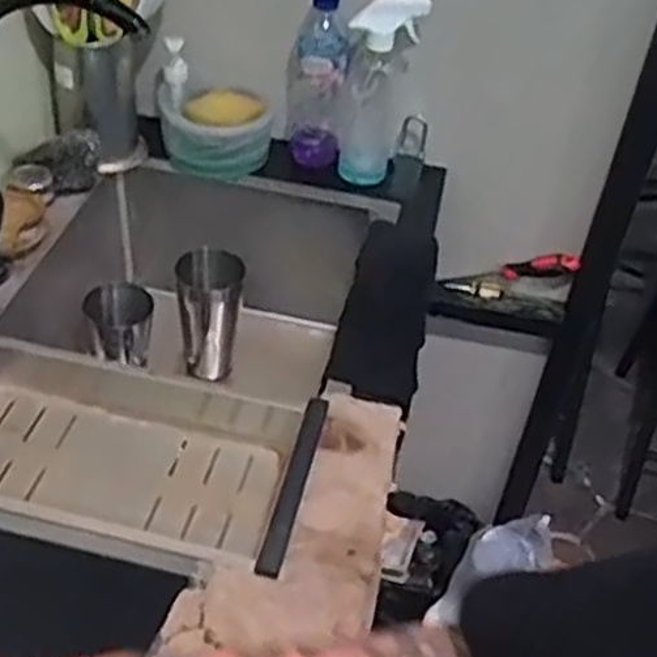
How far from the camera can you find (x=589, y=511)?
7.283 feet

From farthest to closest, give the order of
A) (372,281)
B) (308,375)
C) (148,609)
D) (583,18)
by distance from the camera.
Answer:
1. (308,375)
2. (372,281)
3. (583,18)
4. (148,609)

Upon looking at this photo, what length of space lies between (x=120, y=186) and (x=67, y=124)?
0.11 m

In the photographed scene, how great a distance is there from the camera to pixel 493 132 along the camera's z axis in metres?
1.15

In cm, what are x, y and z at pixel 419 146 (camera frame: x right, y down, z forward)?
(11.8, -23.5, 118.4)

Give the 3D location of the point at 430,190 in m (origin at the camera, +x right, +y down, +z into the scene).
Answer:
(0.133, -0.181, 1.194)

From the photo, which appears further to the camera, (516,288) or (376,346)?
(516,288)

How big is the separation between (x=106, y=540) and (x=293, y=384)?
594 millimetres

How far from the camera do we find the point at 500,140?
115.9 centimetres

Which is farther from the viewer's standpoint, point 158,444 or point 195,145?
point 195,145

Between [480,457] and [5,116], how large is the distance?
3.178 ft

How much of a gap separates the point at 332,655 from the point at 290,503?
0.35 metres

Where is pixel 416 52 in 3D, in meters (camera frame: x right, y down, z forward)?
(0.103, -0.324, 1.079)

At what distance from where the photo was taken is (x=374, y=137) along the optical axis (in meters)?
1.15

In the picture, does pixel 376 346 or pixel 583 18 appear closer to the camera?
pixel 583 18

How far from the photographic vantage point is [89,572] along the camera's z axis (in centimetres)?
71.1

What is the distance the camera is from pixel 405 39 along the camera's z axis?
106.4 centimetres

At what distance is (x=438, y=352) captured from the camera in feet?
4.75

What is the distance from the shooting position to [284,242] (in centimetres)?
118.3

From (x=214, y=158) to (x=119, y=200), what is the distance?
0.15 metres

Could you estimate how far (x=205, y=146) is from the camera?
1.13 metres

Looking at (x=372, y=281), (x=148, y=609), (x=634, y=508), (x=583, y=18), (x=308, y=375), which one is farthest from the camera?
(x=634, y=508)

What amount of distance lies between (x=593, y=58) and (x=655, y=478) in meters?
1.51
